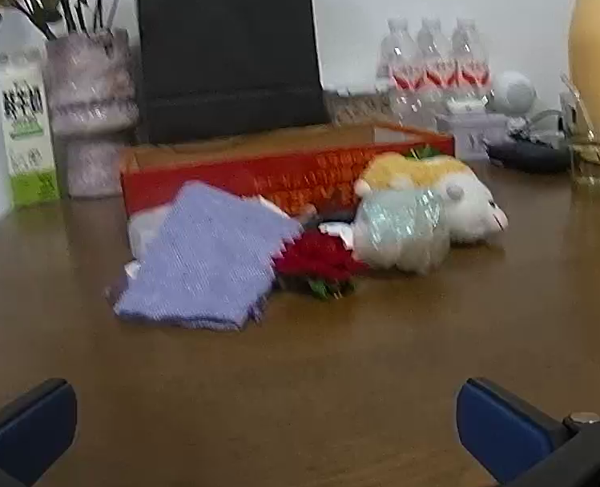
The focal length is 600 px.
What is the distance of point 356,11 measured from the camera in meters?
0.929

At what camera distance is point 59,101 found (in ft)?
2.587

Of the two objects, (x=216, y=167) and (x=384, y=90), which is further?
(x=384, y=90)

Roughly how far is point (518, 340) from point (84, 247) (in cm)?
41.8

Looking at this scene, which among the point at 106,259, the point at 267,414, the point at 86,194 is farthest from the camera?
the point at 86,194

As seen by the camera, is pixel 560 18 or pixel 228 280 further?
pixel 560 18

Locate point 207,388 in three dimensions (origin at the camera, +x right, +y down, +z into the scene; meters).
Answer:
(-0.045, 0.072, 0.286)

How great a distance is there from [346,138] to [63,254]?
16.02 inches

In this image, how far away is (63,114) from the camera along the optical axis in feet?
2.597

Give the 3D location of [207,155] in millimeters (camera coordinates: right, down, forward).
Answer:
(-118, -112, 754)

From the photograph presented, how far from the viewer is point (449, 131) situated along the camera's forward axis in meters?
0.880

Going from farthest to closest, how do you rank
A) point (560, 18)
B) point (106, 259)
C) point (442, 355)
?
point (560, 18) > point (106, 259) > point (442, 355)

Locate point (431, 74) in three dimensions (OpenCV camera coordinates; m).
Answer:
(0.215, -0.272, 0.930)

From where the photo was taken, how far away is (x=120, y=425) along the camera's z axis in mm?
257

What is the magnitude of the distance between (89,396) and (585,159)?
1.892 feet

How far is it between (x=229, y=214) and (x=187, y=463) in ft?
0.795

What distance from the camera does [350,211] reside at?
55.0cm

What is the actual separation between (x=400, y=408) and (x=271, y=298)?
0.156 m

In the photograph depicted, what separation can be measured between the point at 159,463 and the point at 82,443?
4.1 centimetres

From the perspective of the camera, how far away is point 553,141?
0.910 meters

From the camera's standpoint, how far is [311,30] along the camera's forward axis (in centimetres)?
81.7

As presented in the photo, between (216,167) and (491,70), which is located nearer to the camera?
(216,167)

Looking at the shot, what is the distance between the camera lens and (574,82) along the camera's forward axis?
30.29 inches
